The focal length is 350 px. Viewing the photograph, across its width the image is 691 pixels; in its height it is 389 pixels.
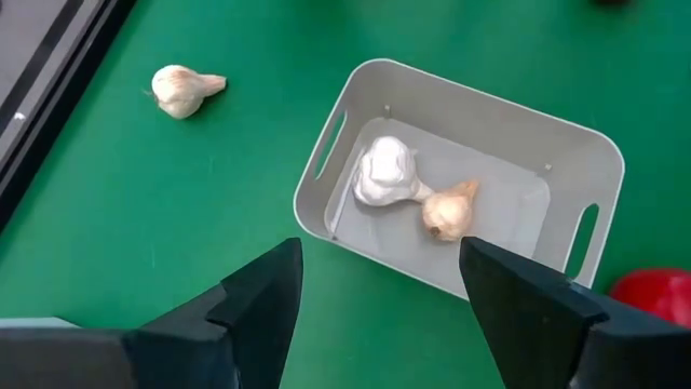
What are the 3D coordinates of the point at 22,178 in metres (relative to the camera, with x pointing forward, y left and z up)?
(0.334, 0.315, 0.019)

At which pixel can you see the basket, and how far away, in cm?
(588, 152), 24.5 cm

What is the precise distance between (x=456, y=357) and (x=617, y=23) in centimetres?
35.1

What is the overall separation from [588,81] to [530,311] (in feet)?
1.13

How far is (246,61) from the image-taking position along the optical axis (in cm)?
35.4

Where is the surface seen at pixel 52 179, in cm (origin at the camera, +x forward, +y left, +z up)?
(34.0, 29.1, 1.8)

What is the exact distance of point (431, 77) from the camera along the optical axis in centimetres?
24.9

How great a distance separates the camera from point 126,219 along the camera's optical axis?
1.068 feet

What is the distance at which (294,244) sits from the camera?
0.10 metres

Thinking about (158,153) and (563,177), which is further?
(158,153)

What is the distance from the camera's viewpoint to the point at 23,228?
13.00 inches

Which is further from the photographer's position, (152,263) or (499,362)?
(152,263)

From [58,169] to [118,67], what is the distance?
119 millimetres

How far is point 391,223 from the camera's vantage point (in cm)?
30.8

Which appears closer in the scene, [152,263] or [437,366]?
[437,366]

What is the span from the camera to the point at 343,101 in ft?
0.84

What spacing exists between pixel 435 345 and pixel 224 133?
0.27 metres

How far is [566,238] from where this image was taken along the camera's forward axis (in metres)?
0.26
